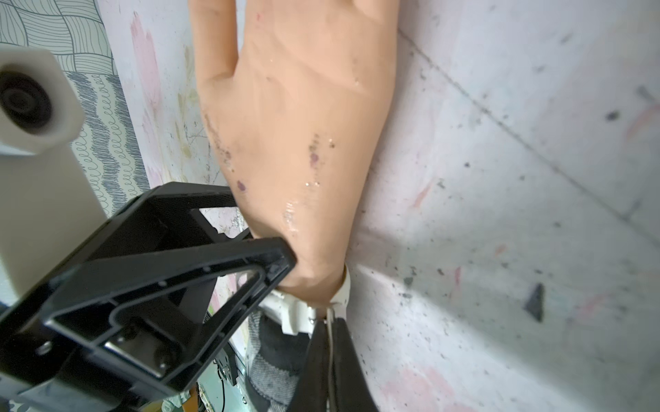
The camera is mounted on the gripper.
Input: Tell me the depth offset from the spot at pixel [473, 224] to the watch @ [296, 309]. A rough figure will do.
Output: From the camera, the watch @ [296, 309] is more distant than the spot at pixel [473, 224] by 3 centimeters.
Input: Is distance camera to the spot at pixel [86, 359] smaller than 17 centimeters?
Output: yes
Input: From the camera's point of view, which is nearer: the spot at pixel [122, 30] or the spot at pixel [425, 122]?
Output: In the depth comparison of the spot at pixel [122, 30] and the spot at pixel [425, 122], the closer one is the spot at pixel [425, 122].
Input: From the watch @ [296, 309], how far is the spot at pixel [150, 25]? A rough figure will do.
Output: The straight-line distance between the watch @ [296, 309] and the spot at pixel [150, 25] is 34 centimeters.
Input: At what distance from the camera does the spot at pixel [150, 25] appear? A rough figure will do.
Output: Judging by eye, the spot at pixel [150, 25] is 26 centimeters from the camera.
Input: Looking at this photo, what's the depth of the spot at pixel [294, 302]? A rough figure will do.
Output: The depth of the spot at pixel [294, 302] is 11 centimeters.
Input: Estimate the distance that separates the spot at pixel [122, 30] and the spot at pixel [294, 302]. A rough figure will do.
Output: Measured point to point, the spot at pixel [122, 30] and the spot at pixel [294, 302] are 48 centimeters apart.
